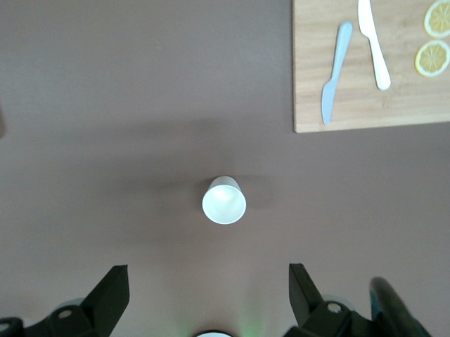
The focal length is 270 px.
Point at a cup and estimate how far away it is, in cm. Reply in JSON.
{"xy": [223, 203], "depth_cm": 50.2}
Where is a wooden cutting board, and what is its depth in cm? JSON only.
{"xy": [416, 98], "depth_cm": 50.4}
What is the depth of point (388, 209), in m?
0.58
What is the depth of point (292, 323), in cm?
66.6
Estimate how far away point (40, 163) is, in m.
0.55
